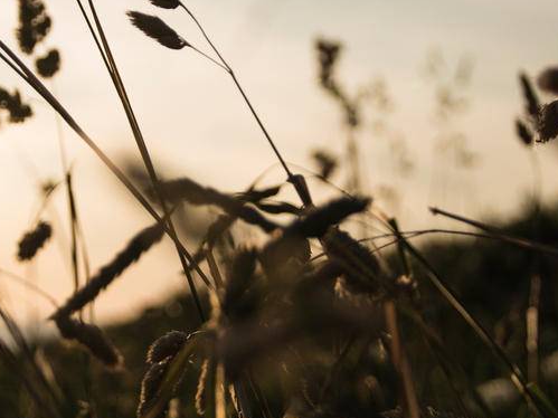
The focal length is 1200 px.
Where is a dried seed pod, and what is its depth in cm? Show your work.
Pixel: (111, 271)
Edge pixels: (55, 321), (162, 225)
Span in the image = √((162 - 55)² + (321 - 225)²) = 144 px
Real span ≈ 3.8 cm
Distance from the camera = focal length · real span / span in the image = 1200 · 3.8 / 144 = 31.7 cm
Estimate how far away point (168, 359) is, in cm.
37.1
